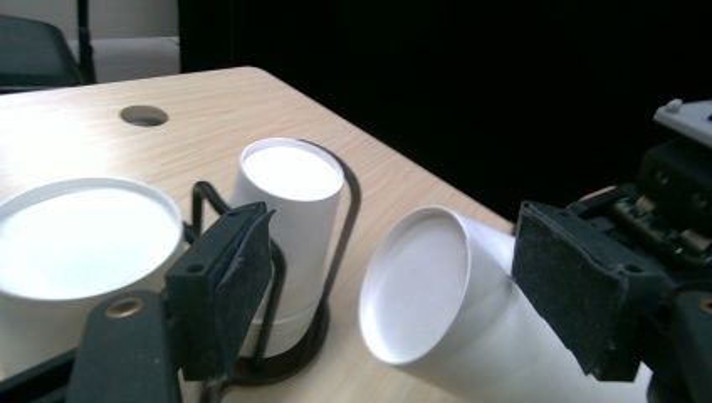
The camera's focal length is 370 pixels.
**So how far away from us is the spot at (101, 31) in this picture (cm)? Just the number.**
141.5

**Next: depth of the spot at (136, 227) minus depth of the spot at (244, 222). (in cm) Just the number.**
3.4

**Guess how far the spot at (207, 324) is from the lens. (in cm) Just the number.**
7.2

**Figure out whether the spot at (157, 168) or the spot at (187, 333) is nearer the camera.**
spot at (187, 333)

